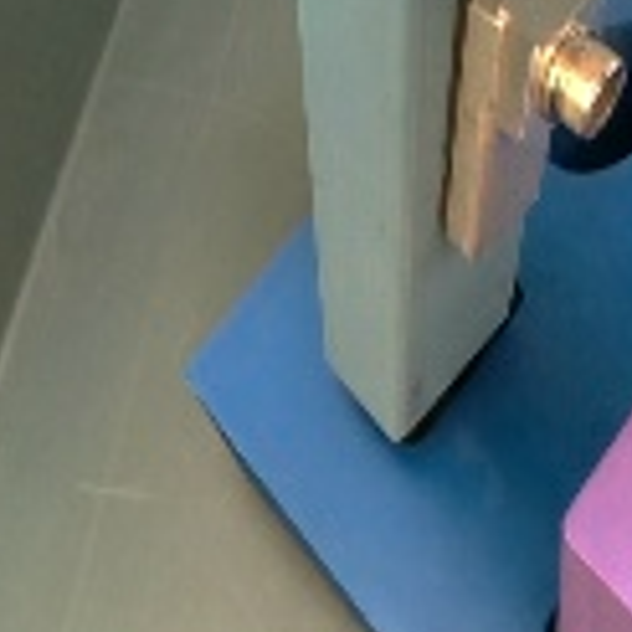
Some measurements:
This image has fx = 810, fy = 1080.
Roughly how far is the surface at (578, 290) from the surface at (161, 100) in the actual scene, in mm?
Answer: 192mm
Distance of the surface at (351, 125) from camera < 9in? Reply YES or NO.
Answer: YES
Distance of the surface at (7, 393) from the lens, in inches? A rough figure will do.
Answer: 11in
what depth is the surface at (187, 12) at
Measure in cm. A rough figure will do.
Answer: 34cm
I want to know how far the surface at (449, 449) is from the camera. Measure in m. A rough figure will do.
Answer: 0.19m
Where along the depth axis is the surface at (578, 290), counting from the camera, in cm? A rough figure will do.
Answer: 19cm
